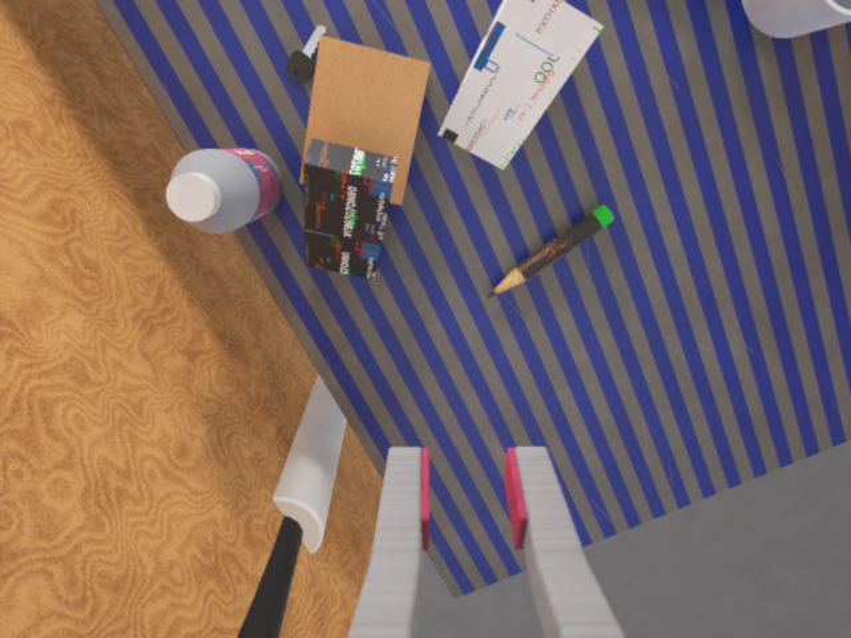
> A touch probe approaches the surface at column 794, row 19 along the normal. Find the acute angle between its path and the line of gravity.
90°
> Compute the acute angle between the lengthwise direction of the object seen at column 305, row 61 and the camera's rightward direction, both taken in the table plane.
54°
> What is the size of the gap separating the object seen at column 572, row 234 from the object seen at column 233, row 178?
210 millimeters
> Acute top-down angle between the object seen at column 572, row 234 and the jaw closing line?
36°
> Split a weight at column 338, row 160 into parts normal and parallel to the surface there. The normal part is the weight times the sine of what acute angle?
41°
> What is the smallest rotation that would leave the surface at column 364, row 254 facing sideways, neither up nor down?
49°
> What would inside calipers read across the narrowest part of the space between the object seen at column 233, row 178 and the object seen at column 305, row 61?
67 millimeters
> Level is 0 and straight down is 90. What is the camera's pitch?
71°
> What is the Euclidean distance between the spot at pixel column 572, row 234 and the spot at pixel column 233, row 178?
290 millimeters
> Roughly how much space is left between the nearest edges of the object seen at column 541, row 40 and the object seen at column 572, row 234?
79 millimeters
